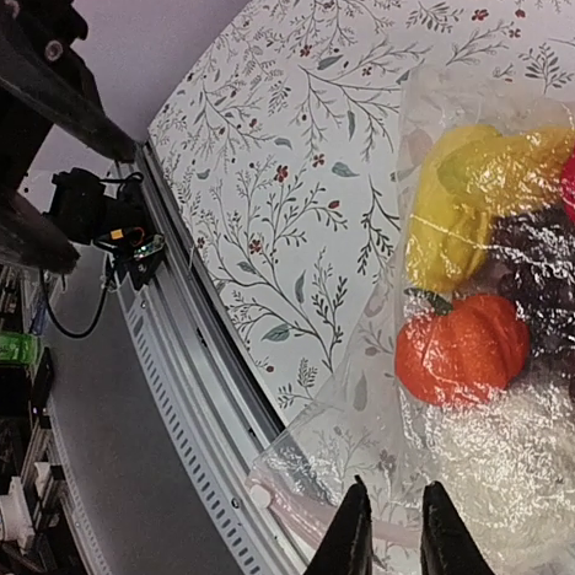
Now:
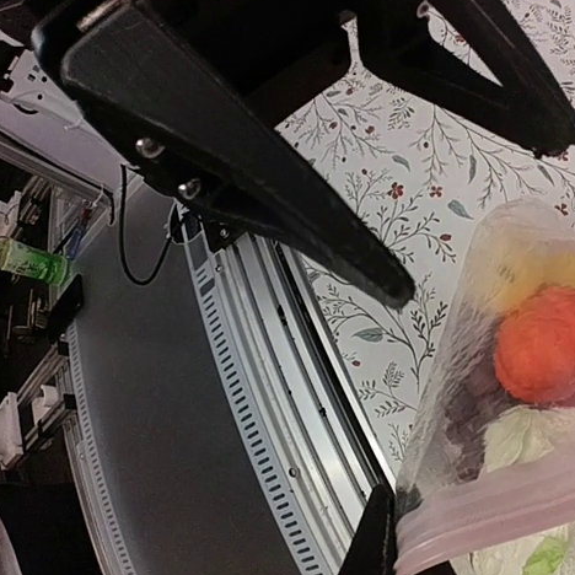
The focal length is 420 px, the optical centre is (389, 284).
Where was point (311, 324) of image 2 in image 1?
[224, 338]
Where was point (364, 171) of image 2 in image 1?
[251, 165]
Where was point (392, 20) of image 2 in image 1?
moved
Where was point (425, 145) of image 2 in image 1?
[304, 118]
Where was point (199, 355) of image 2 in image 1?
[143, 398]
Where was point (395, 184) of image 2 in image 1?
[279, 167]
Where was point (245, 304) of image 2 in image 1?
[169, 334]
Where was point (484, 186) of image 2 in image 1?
[366, 136]
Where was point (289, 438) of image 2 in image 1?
[227, 466]
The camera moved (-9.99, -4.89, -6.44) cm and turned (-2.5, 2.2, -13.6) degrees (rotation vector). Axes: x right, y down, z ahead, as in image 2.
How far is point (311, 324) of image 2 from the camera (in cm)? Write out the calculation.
In image 1: (224, 338)
Lens distortion: too large to triangulate
Estimated depth ≈ 45.2 cm
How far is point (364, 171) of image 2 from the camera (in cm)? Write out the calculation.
In image 1: (251, 165)
Lens distortion: too large to triangulate
Estimated depth ≈ 47.8 cm
